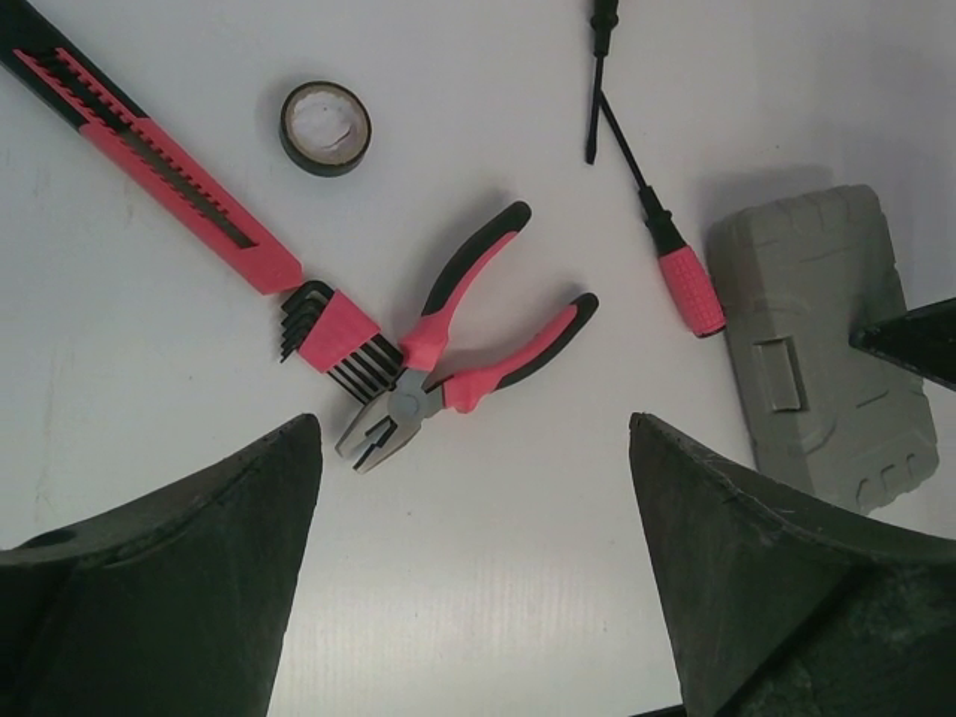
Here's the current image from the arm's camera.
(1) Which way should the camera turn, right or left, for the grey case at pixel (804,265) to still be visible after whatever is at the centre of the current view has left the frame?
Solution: Right.
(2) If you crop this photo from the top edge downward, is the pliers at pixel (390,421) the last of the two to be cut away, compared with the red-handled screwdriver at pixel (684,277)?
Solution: Yes.
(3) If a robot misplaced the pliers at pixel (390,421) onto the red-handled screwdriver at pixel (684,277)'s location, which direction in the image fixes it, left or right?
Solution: Left.
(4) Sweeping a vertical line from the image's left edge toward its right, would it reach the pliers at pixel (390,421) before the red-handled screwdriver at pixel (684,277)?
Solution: Yes.
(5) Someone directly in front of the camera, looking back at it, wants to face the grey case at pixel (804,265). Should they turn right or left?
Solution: Left.
